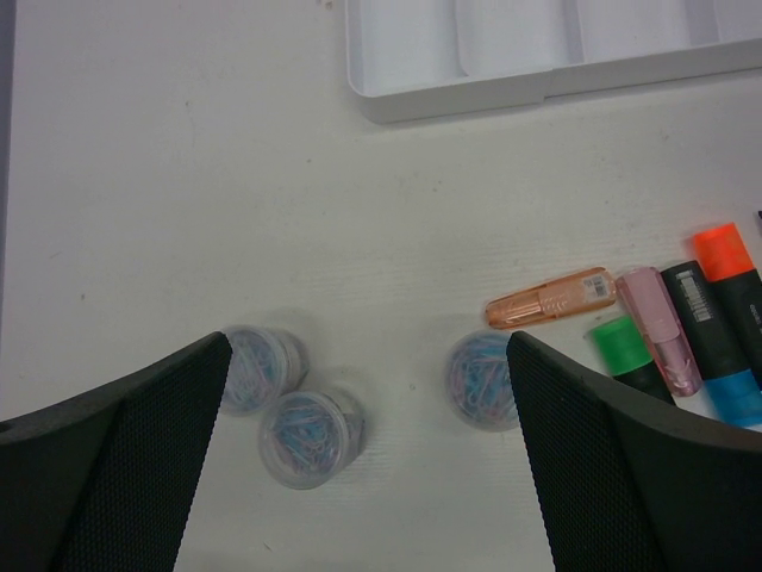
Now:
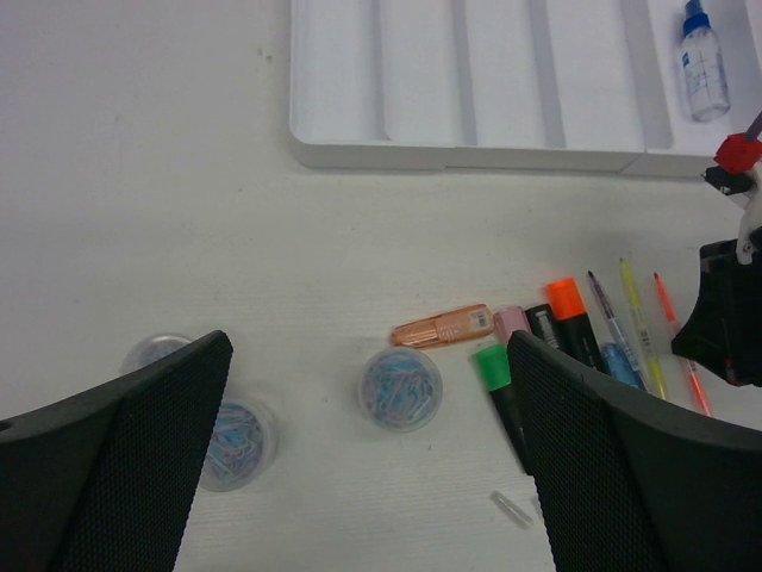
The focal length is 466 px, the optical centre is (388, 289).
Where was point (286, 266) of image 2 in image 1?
[362, 240]
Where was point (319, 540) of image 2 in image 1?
[414, 538]
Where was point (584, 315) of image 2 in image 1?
[751, 272]
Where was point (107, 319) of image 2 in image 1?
[195, 309]
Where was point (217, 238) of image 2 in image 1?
[289, 217]
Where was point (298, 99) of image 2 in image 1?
[363, 46]
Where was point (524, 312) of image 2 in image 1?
[659, 275]
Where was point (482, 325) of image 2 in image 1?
[600, 294]
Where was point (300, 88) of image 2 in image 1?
[364, 32]
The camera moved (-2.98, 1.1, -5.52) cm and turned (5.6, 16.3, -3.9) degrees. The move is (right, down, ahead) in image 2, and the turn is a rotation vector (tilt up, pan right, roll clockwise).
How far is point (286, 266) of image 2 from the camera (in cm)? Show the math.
In image 1: (362, 240)
Lens distortion: small
With the camera's turn undone = (362, 240) rotated by (-5.6, -16.3, 3.9) degrees = (226, 278)
Shift in x = 226 - 286 = -60 px
Pixels from centre = 226 - 388 = -162 px
Depth = (focal length * move right - pixels from centre * move ahead) / shift = (466 * (-2.98) - (-162) * (-5.52)) / (-60) = (-1388.68 - 894.24) / (-60) = -2282.92 / (-60) = 38.0 cm
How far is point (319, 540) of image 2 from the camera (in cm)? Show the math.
In image 1: (414, 538)
Lens distortion: small
With the camera's turn undone = (414, 538) rotated by (-5.6, -16.3, 3.9) degrees = (256, 606)
Shift in y = 606 - 540 = 66 px
Pixels from centre = 606 - 289 = 317 px
Depth = (focal length * move down - pixels from centre * move ahead) / shift = (466 * 1.1 - 317 * (-5.52)) / 66 = (512.6 - (-1749.84)) / 66 = 2262.44 / 66 = 34.3 cm
